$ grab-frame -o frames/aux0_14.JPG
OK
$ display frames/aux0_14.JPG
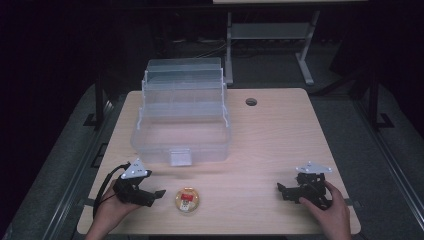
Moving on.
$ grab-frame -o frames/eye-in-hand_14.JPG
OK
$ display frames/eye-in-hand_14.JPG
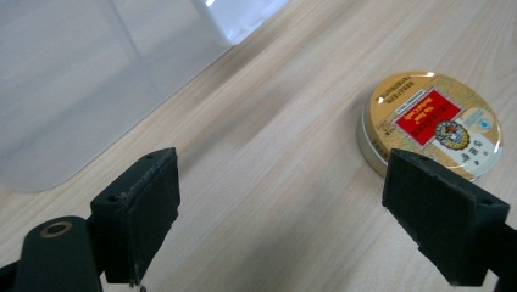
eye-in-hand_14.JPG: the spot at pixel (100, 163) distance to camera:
153 mm
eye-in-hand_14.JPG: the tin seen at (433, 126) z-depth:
141 mm
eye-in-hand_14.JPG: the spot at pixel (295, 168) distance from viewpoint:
154 mm
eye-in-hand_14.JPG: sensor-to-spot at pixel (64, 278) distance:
47 mm
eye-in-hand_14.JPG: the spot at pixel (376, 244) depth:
137 mm
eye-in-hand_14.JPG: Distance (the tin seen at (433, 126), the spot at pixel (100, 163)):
187 mm
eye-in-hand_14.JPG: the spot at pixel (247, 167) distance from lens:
154 mm
